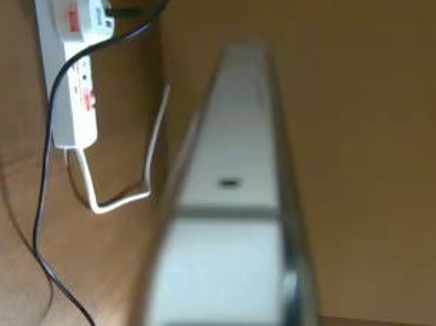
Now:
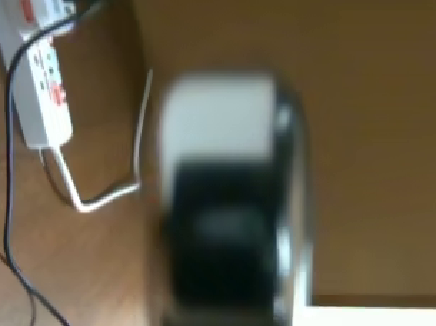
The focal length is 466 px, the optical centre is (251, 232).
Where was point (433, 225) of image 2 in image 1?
[427, 257]
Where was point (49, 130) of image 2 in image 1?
[77, 133]
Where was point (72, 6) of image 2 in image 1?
[112, 21]
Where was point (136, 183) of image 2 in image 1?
[146, 191]
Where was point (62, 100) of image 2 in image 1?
[91, 106]
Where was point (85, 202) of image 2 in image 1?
[100, 204]
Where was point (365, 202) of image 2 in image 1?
[363, 229]
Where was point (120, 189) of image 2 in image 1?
[132, 195]
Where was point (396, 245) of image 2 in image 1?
[390, 273]
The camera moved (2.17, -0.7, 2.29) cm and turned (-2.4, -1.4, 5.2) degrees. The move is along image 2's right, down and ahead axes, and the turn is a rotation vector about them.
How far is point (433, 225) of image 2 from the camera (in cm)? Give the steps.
Match in image 1: (427, 257)
Lens distortion: small
With the camera's turn undone = (427, 257) rotated by (2.4, 1.4, -5.2) degrees = (441, 221)
Parallax in x = 441 - 433 = 8 px, too small to triangulate
Estimated depth ~ 82.4 cm
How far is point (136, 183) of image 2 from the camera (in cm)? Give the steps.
Match in image 1: (146, 191)
Lens distortion: small
With the camera's turn undone = (146, 191) rotated by (2.4, 1.4, -5.2) degrees = (153, 181)
Parallax in x = 153 - 136 = 17 px
Pixels from centre = 153 - 251 = -98 px
Depth = (focal length * move right - pixels from centre * move ahead) / parallax = (466 * 2.17 - (-98) * 2.29) / 17 = (1011.22 - (-224.42)) / 17 = 1235.64 / 17 = 72.7 cm
